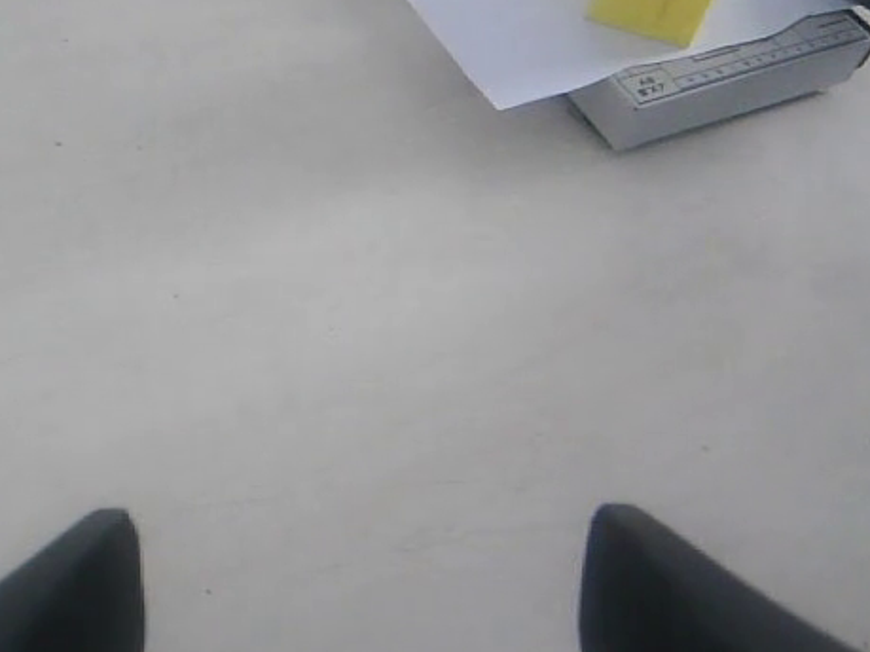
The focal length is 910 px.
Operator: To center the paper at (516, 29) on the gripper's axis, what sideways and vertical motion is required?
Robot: You'd move 93 mm right and 65 mm up.
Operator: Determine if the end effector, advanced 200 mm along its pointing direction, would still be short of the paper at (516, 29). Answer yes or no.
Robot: yes
